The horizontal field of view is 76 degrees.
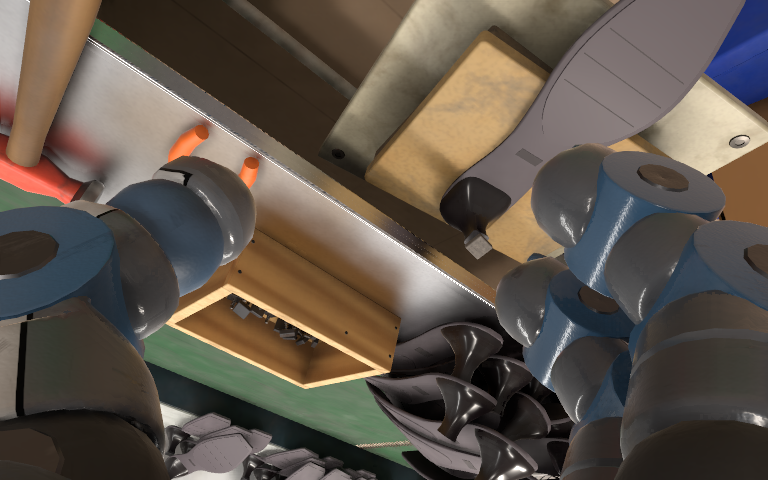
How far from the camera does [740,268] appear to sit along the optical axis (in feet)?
0.223

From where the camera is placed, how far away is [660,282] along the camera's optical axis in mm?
77

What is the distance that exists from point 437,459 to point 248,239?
493mm

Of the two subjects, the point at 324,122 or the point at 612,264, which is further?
the point at 324,122

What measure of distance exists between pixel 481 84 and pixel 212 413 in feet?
2.705

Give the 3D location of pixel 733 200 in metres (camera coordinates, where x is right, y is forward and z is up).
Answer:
(0.544, 0.773, 0.062)

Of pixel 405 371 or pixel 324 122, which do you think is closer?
pixel 405 371

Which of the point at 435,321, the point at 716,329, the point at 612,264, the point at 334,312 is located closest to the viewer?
the point at 716,329

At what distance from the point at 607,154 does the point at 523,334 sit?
0.044 m

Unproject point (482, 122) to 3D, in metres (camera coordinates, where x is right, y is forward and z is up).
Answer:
(0.070, 0.353, 0.084)

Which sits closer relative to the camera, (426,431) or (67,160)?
(67,160)

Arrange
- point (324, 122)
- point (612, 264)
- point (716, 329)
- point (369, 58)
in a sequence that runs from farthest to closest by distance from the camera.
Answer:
point (324, 122) → point (369, 58) → point (612, 264) → point (716, 329)

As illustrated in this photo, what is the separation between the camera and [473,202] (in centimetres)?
39.4

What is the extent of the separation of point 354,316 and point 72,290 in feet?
1.251

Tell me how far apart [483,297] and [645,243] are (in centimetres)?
35.1

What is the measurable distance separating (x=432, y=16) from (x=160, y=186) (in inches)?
11.36

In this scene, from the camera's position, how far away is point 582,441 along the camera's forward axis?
3.41 inches

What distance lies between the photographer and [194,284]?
0.098m

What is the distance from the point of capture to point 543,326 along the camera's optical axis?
4.33 inches

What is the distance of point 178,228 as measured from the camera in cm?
9.1

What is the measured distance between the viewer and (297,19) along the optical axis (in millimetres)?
1092

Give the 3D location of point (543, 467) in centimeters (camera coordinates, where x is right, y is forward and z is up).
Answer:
(16.1, 50.1, -23.0)

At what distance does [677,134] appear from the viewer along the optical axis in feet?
1.213
